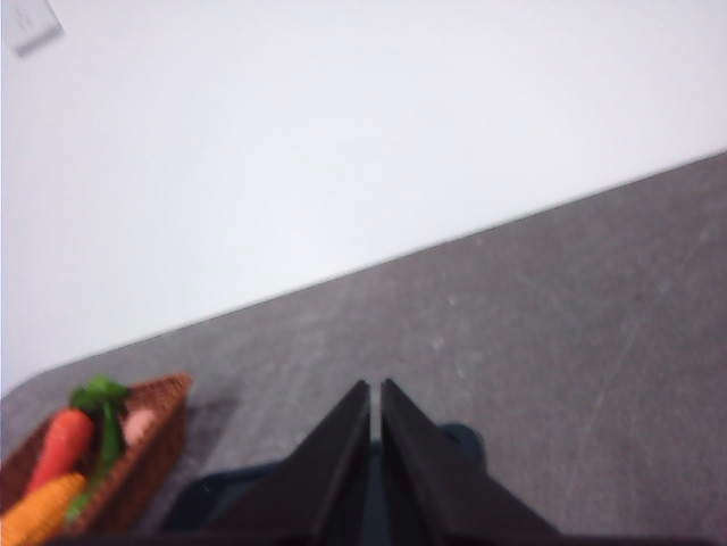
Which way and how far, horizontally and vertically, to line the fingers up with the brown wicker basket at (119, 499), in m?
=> Go 0.211 meters to the left and 0.260 meters down.
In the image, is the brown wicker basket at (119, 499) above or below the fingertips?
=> The brown wicker basket at (119, 499) appears below the fingertips in the image.
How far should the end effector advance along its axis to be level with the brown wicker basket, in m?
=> About 0.226 meters.
